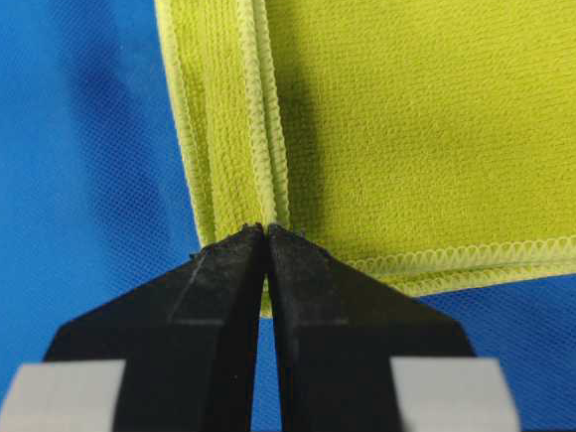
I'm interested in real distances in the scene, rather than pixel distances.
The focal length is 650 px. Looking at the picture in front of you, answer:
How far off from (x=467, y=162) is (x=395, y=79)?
2.9 cm

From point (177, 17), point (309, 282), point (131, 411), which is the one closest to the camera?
point (131, 411)

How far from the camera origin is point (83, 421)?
2.97 inches

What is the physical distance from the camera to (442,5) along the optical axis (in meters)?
0.178

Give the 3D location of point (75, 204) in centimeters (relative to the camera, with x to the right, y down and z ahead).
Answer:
(-7.0, -0.4, 21.2)

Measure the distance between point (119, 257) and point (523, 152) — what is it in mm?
125

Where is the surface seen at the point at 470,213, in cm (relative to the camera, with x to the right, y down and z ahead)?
(4.8, -0.1, 17.3)

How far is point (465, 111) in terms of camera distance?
175 mm

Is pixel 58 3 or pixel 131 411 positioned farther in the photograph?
pixel 58 3

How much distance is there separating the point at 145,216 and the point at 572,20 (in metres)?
0.137

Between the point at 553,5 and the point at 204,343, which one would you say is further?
the point at 553,5

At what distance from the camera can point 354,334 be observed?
85 mm

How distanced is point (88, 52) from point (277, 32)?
2.85 inches

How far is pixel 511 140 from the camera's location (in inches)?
6.84

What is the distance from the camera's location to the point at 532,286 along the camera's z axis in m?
0.185

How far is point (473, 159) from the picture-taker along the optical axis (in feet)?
0.571

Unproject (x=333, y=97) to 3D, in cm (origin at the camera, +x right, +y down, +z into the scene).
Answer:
(1.2, -3.2, 17.6)

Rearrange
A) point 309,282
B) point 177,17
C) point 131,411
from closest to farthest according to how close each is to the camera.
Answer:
1. point 131,411
2. point 309,282
3. point 177,17

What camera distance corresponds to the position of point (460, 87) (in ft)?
0.575

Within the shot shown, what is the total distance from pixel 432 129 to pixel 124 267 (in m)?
0.104

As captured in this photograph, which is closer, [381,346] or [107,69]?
[381,346]

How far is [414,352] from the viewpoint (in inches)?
3.17
